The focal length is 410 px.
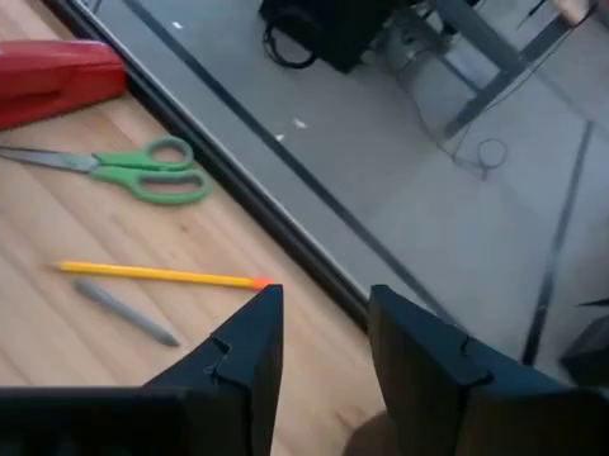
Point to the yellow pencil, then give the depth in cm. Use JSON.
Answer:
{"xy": [161, 275], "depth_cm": 32.9}

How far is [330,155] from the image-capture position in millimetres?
1909

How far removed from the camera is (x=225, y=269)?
0.366 meters

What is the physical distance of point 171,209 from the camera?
14.62 inches

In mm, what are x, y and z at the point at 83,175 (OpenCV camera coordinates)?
(-190, -45, 346)

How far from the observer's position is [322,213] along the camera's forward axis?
5.552ft

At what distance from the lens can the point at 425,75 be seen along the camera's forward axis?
2814 mm

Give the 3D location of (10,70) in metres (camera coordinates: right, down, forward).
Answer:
(-0.223, -0.120, 0.303)

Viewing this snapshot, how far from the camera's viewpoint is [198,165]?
1.341ft

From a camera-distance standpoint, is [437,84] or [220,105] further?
[437,84]

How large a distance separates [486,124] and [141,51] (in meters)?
2.257

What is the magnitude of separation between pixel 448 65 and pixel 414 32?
0.989 feet

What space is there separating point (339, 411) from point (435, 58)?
302.0 cm

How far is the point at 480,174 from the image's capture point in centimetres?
249.5

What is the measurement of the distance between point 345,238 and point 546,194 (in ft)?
6.034

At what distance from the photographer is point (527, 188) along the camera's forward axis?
2.692 m

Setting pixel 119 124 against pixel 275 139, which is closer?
pixel 119 124

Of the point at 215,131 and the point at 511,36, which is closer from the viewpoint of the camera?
the point at 215,131
